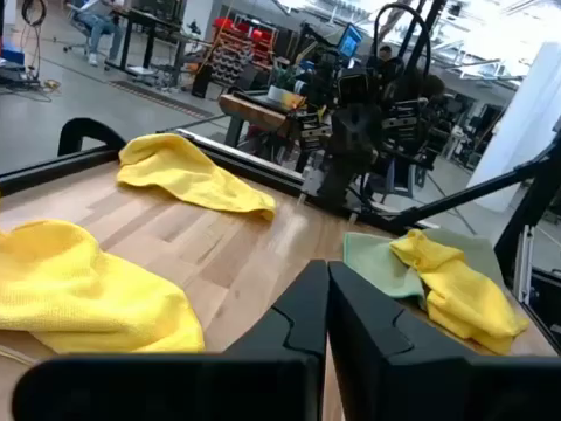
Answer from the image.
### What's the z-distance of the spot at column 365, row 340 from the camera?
Its depth is about 0.067 m.

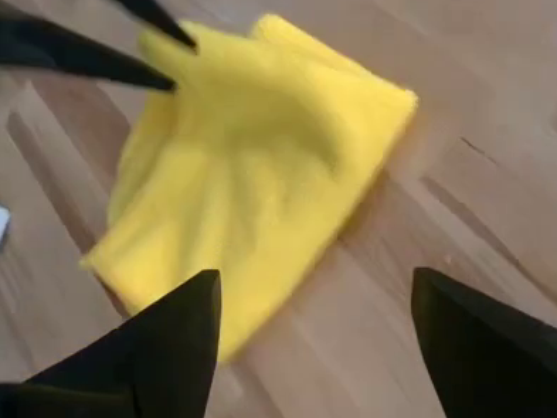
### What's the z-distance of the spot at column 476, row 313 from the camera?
Its depth is about 0.079 m.

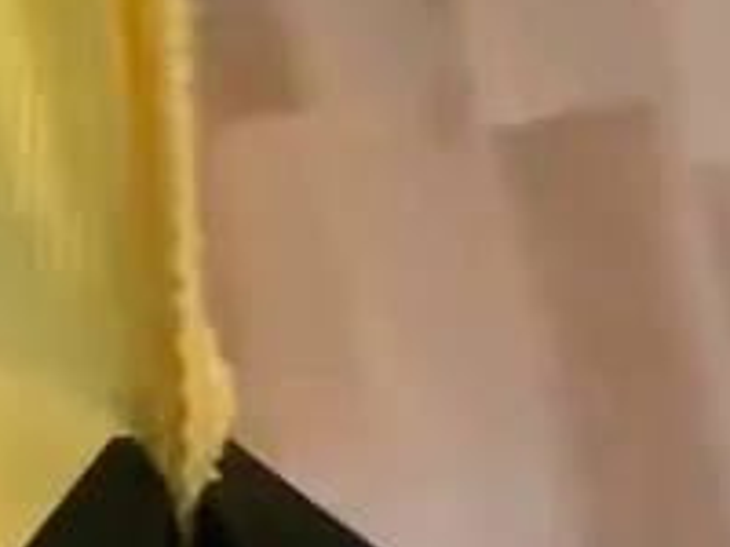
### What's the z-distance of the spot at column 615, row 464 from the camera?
Its depth is about 0.319 m.

